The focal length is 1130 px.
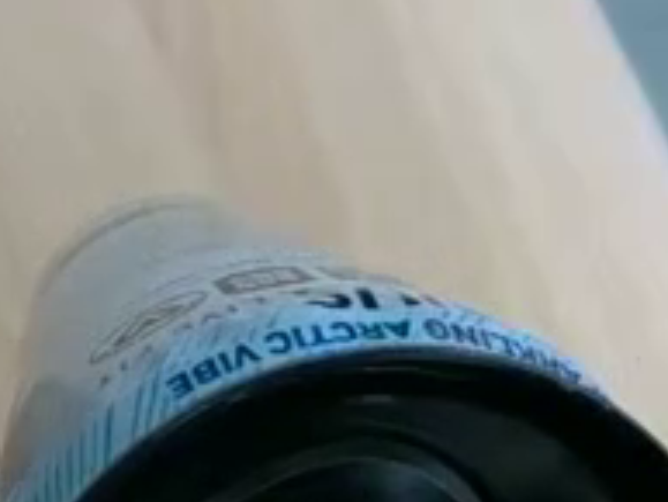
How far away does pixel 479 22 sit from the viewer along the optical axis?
1.011 feet

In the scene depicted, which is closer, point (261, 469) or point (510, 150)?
point (261, 469)

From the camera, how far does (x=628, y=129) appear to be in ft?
1.031

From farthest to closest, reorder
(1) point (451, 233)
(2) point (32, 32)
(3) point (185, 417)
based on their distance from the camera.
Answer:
(1) point (451, 233) → (2) point (32, 32) → (3) point (185, 417)

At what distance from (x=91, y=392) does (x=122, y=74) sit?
0.202 m

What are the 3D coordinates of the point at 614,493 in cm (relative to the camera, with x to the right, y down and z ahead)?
(1.9, 1.7, 7.9)

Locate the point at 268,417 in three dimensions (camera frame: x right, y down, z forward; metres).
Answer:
(-0.004, 0.011, 0.072)

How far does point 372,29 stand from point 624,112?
0.073 metres

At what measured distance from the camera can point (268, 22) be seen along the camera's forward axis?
0.951 ft

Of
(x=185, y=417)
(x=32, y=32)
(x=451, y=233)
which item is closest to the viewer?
(x=185, y=417)

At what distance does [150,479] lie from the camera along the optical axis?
70 mm

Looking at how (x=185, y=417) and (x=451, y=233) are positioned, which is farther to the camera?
(x=451, y=233)

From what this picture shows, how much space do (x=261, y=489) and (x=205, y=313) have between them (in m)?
0.018

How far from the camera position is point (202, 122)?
0.279 meters

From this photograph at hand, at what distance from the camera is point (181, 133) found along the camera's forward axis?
277 millimetres

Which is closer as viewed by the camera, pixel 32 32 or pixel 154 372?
pixel 154 372

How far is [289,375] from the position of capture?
7.0cm

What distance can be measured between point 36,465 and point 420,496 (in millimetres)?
28

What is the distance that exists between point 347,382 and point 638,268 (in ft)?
0.814

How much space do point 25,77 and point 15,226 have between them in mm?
36

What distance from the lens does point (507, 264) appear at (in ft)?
0.974

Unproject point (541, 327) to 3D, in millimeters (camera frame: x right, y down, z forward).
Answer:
(53, 20, 296)

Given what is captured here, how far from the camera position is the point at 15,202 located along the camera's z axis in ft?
0.856
